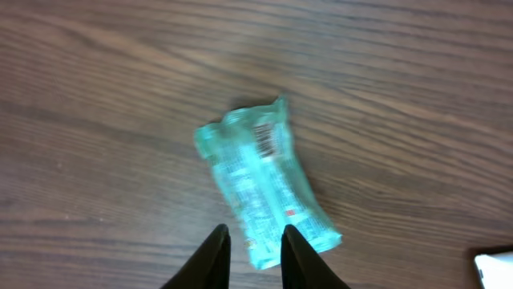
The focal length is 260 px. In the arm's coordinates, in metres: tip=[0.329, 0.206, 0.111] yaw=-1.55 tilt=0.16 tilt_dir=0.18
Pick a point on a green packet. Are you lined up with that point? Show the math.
Green packet: at (244, 144)
Going straight down, the gripper lands at: (257, 158)
Error right in the picture ≈ -0.010 m
Error up in the picture ≈ 0.009 m
Picture right, in the arm's axes = (cos(yaw), sin(yaw)) = (cos(-1.55), sin(-1.55)) = (0.021, -1.000)
Picture up, in the arm's axes = (-sin(yaw), cos(yaw)) = (1.000, 0.021)
Move = error right · picture right + error up · picture up = -0.010 · (0.021, -1.000) + 0.009 · (1.000, 0.021) = (0.009, 0.010) m
Goal = tip + move = (0.329, 0.206) + (0.009, 0.010) = (0.338, 0.216) m
Length of the move = √(0.009² + 0.010²) = 0.013 m
Lined up (within 0.02 m)? 0.013 < 0.02, so yes
